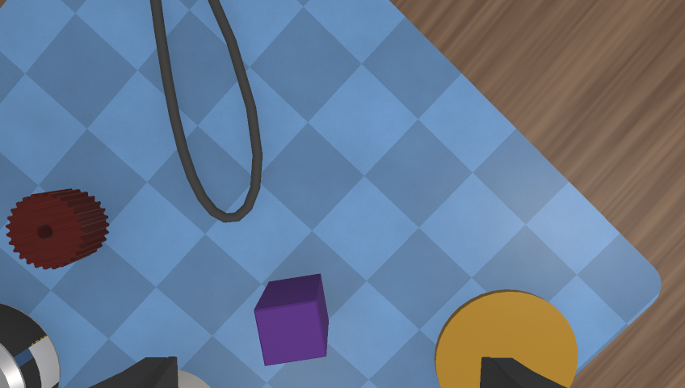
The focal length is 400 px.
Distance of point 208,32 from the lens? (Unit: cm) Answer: Looking through the camera, point 208,32 is about 22.4 cm away.
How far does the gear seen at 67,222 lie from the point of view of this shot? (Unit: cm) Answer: The gear seen at 67,222 has a depth from the camera of 21.3 cm.
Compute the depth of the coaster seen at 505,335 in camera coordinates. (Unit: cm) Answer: The depth of the coaster seen at 505,335 is 24.2 cm.
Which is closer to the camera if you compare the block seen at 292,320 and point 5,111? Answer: Out of the block seen at 292,320 and point 5,111, closest to the camera is the block seen at 292,320.
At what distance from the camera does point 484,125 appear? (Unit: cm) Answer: Seen from the camera, point 484,125 lies at a depth of 23.1 cm.
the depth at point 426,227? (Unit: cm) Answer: The distance between the lens and point 426,227 is 23.8 cm.
